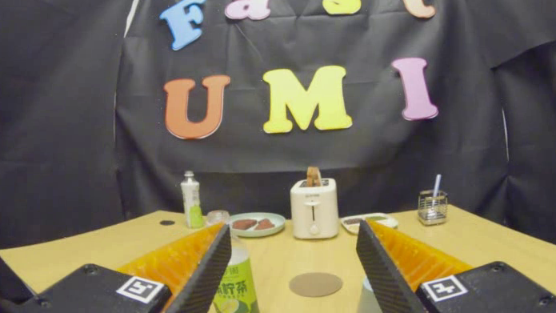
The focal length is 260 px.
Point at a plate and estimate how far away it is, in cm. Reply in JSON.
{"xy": [260, 214], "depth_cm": 87.2}
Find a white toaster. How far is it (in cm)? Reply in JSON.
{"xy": [313, 198], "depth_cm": 65.8}
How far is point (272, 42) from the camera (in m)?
1.091
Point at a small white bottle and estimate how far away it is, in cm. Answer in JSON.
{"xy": [189, 186], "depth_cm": 75.4}
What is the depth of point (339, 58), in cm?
104.8
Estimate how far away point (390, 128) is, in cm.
94.9
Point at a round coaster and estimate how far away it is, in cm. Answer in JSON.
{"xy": [313, 285], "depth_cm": 37.2}
